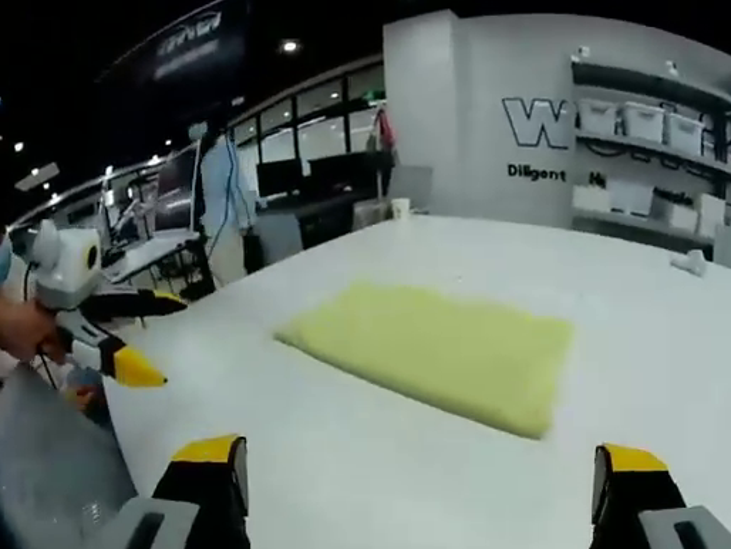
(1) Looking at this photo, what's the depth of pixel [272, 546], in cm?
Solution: 13.7 cm.
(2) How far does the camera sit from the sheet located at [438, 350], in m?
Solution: 0.335 m.
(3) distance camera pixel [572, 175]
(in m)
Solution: 1.996 m.
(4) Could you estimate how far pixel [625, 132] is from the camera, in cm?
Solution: 130.0 cm.
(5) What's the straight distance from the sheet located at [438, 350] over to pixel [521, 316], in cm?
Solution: 14.6 cm.
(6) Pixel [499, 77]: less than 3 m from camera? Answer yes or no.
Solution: Yes.
